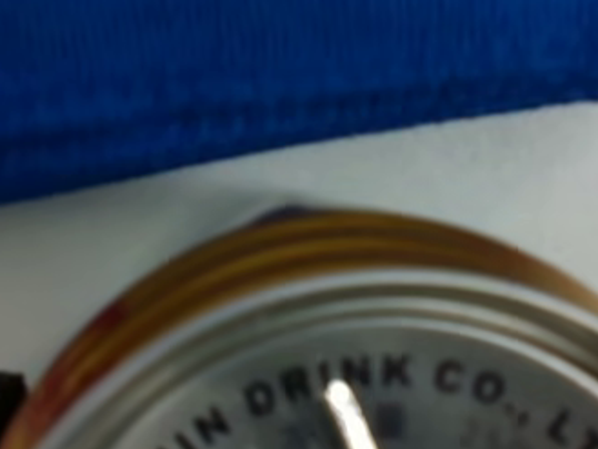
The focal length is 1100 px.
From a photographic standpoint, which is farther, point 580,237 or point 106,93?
point 580,237

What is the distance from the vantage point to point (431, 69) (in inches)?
5.17

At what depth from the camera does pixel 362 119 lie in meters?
0.136

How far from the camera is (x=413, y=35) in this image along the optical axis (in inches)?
5.15

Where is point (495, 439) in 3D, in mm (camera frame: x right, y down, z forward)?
(15, 17, 88)

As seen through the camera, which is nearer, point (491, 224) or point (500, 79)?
point (500, 79)

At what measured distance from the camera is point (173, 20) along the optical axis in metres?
0.130

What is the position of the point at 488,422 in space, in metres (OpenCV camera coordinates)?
(0.015, 0.015, 0.088)

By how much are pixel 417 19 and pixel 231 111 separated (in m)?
0.025

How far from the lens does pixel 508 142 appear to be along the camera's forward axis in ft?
0.575

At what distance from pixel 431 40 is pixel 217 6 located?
0.026 meters

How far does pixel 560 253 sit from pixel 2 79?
0.305 ft

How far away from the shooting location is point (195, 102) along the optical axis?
13.2 cm

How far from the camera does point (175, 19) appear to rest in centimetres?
13.0

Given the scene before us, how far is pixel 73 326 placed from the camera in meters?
0.168

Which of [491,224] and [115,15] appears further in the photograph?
[491,224]

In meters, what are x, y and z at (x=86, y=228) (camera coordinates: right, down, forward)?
(-0.032, 0.001, 0.167)

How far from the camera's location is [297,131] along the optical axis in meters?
0.136

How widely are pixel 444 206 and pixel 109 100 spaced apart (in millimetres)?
64

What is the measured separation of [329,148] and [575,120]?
40 millimetres
